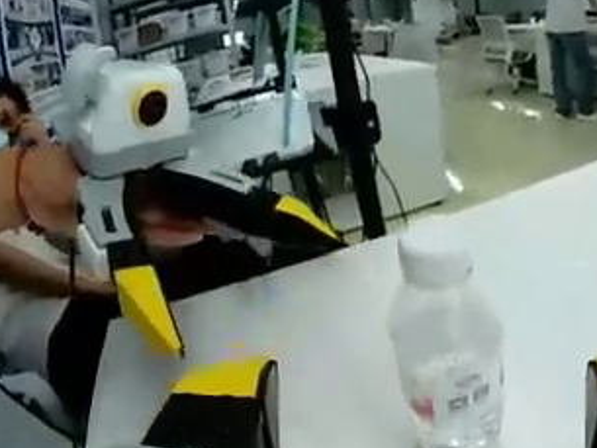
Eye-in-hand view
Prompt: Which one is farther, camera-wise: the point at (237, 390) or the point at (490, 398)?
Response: the point at (490, 398)

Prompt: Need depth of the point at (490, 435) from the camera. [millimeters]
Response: 214 mm

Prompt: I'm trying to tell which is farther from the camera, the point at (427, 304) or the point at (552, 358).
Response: the point at (552, 358)

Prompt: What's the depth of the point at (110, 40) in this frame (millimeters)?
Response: 3572 mm

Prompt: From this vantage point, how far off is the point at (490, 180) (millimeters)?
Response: 2235 mm

